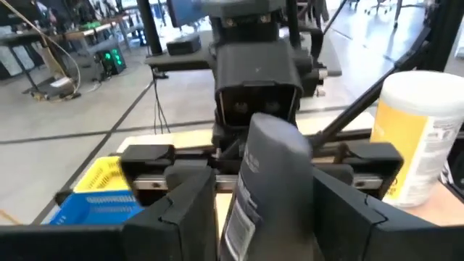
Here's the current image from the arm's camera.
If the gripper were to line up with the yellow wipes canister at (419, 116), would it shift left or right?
The answer is right.
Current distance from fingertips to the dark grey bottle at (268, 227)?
Close to 3.0 centimetres.
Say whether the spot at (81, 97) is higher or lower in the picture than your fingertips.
In the picture, the spot at (81, 97) appears higher than the fingertips.
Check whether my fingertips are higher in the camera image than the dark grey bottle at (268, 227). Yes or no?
Yes.
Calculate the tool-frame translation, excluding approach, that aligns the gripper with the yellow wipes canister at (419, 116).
Shift 24.5 centimetres to the right and 3.2 centimetres down.
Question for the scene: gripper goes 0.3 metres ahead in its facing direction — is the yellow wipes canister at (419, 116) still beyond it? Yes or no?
no
